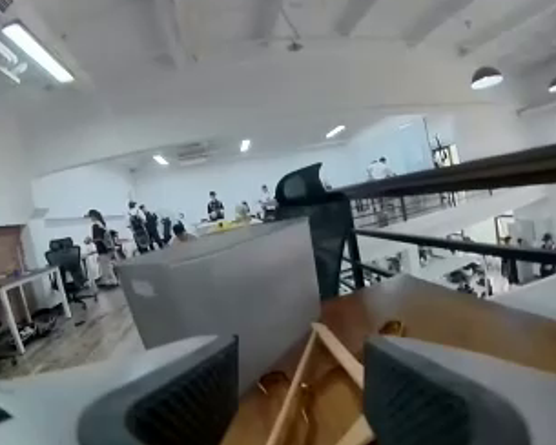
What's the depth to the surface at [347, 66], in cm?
428.5 cm
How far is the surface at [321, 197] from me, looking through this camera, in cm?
114.4 cm
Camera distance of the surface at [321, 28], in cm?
385.4 cm
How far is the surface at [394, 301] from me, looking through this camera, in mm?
602 mm
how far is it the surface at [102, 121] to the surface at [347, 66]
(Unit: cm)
412.8 cm
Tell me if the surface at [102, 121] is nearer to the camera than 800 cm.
yes
